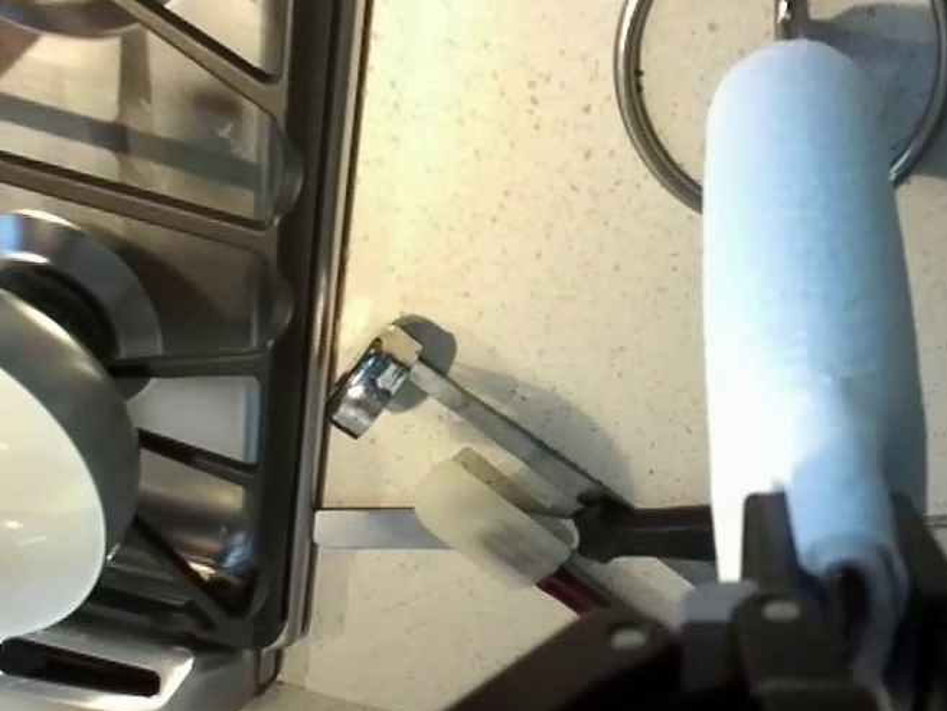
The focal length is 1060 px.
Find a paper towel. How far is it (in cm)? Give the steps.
Position in the image: (812, 332)
Edge pixels: (705, 338), (914, 328)
Size in the image = sqrt((914 - 705)^2 + (338 - 328)^2) = 209 px
True size: about 3.6 cm
Depth = focal length * true size / size in the image = 1060 * 3.6 / 209 = 18.3 cm
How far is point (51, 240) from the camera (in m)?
0.536
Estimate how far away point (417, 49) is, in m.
0.442
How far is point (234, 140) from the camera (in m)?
0.498
